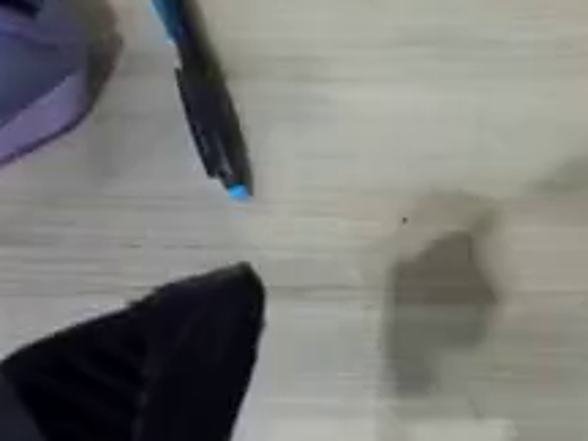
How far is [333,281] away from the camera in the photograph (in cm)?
41.1

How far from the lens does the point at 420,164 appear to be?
0.405 metres

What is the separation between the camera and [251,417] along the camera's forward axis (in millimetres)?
416

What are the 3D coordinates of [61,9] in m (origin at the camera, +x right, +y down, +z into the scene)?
(-0.087, -0.081, 0.403)

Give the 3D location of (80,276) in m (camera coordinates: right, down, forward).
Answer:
(-0.085, 0.023, 0.433)

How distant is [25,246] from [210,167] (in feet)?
0.278

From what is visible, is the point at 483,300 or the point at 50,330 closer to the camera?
the point at 483,300

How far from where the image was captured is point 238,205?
420mm

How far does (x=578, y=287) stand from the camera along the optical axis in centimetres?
39.0

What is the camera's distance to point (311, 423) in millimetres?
411

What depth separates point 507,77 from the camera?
39.8cm

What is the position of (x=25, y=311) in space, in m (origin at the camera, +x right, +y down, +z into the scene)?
(-0.107, 0.038, 0.437)

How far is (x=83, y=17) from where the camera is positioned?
17.16 inches

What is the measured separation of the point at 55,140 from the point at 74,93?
0.030 meters

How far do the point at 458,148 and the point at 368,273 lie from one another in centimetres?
6.3

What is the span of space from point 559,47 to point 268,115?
12.3 cm

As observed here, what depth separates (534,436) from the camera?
39.1cm

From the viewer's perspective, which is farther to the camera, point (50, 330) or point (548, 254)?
point (50, 330)

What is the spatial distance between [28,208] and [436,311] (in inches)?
6.85

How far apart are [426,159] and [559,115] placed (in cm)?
5.7
